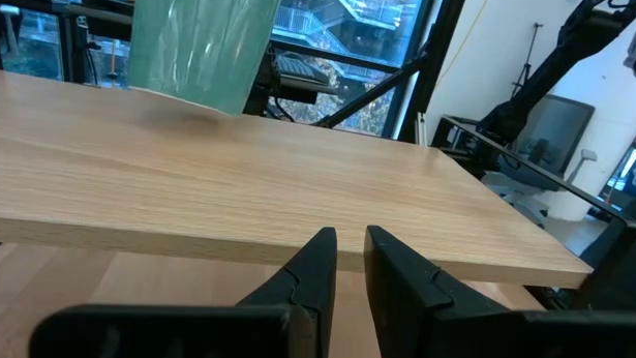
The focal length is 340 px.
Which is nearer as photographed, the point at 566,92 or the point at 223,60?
the point at 223,60

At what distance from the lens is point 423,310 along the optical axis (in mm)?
60

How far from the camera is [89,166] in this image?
166 millimetres

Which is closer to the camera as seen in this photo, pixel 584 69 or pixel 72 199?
pixel 72 199

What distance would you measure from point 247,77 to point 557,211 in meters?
3.727

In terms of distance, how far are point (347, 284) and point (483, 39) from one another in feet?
10.821

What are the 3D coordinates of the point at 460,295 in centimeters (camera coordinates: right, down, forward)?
(2.7, 2.2, 6.2)

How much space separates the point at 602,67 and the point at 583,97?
10.14 inches

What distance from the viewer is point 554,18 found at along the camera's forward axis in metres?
2.885

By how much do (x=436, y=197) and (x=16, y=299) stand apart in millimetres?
318

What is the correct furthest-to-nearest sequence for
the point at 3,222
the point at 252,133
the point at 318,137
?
the point at 318,137 > the point at 252,133 > the point at 3,222

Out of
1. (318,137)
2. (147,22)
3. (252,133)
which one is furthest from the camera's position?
(318,137)

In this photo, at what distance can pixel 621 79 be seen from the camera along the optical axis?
2714mm

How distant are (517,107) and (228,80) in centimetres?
82.0

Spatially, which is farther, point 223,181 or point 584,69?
point 584,69

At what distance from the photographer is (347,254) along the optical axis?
14.9 centimetres

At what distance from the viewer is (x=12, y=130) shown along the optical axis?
0.182 m

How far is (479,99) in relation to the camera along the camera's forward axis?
10.412ft

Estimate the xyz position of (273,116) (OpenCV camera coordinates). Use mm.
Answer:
(-101, -142, 763)

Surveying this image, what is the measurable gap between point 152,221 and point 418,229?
13.1 cm

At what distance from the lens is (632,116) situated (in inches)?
107.00

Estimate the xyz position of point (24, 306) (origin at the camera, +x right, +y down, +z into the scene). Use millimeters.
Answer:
(-217, 94, 245)

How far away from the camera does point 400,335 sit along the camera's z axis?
72 millimetres
